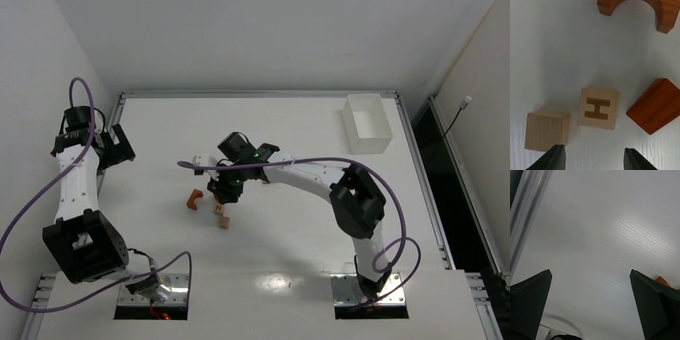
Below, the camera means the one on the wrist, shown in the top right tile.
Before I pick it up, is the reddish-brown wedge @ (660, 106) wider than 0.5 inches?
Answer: Yes.
